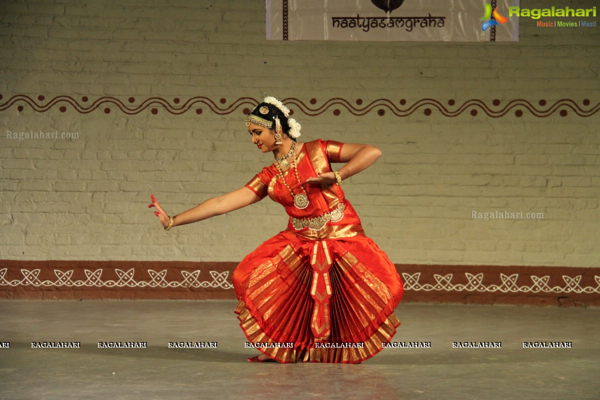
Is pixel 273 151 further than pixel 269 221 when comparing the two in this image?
No

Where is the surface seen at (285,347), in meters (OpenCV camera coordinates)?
(-0.07, 0.75, 7.67)

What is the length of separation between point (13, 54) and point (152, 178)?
1627 mm

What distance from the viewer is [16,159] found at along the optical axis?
43.4 ft

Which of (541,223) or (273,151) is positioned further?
(541,223)

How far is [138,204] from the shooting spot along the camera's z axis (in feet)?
43.7

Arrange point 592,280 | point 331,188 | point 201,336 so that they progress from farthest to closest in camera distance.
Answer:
point 592,280, point 201,336, point 331,188

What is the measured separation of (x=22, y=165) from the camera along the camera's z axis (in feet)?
43.4

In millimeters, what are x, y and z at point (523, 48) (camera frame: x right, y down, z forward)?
(1931, -1310, 13102)

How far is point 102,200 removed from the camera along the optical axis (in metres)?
13.3

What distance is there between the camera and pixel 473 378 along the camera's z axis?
271 inches

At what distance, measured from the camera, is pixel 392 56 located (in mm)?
13234

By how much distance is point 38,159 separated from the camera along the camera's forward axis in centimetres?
1326

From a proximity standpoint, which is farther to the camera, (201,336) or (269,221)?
(269,221)

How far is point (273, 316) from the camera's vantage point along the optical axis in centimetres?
767

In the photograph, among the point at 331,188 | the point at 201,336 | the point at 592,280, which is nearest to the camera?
the point at 331,188

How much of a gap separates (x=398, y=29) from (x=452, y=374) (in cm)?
631

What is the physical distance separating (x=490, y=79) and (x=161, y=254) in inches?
128

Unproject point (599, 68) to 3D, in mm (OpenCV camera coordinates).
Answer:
(2570, -1127, 13039)

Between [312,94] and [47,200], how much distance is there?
2499 millimetres

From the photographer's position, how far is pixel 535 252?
13.1 meters

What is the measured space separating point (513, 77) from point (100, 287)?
4.04 metres

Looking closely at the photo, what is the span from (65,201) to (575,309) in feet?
14.7
